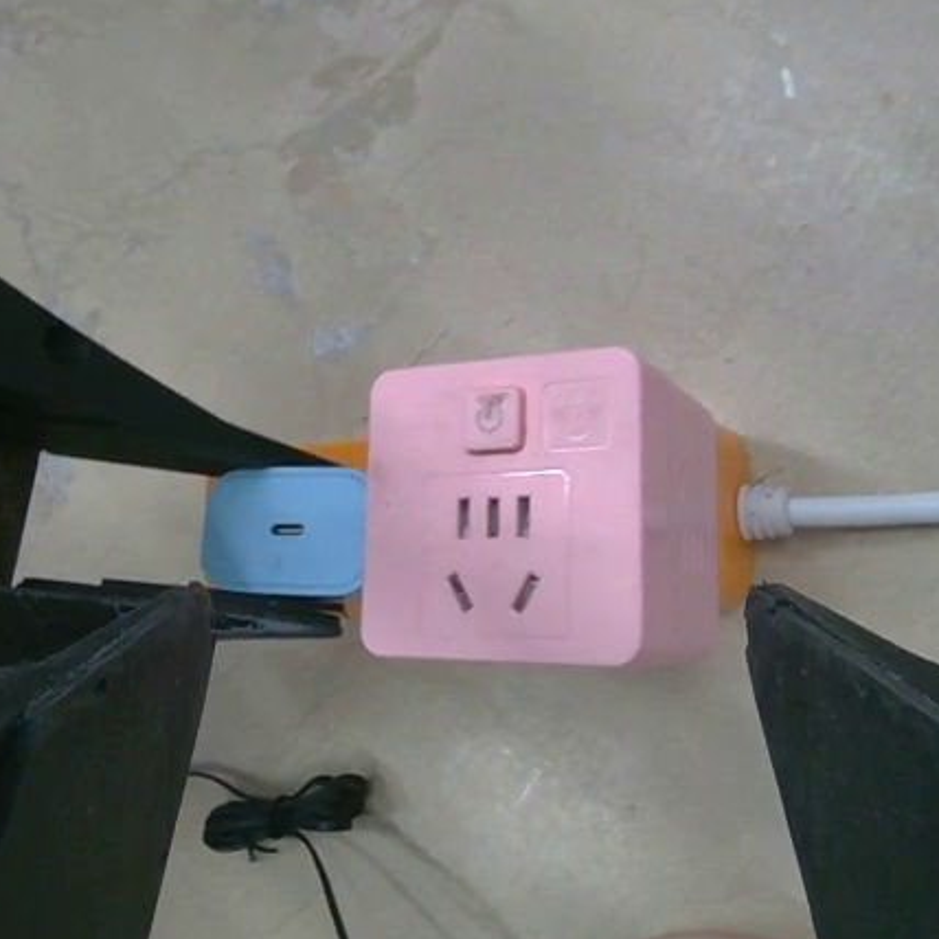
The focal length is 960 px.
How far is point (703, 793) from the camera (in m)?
0.245
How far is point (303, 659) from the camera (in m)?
0.306
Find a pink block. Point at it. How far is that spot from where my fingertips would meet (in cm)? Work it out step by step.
Where the fingertips would meet: at (479, 617), depth ≈ 14.8 cm
Pink block: at (540, 560), depth ≈ 17.6 cm
Forward = object depth - fingertip depth = 17.6 - 14.8 = 2.8 cm
Right of the fingertips ≈ 1.1 cm
Down from the fingertips ≈ -0.5 cm
Distance = √(forward² + right² + down²) = √(2.8² + 1.1² + (-0.5)²) = 3.0 cm
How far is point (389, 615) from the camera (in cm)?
18.9
